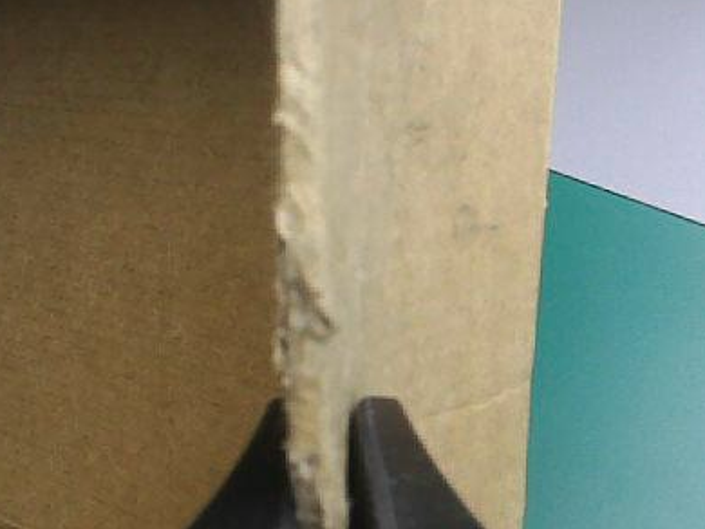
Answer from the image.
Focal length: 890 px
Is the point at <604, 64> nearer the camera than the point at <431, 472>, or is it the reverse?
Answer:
The point at <431, 472> sits closer.
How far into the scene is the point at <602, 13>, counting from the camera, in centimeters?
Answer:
It's 223.6 centimeters away.
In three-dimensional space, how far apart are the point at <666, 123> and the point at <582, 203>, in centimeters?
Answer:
Roughly 145.0 centimeters.
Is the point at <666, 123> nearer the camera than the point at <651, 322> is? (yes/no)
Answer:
no
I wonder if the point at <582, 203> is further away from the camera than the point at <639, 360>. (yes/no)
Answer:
yes
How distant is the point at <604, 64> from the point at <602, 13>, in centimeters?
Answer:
approx 19.2 centimeters
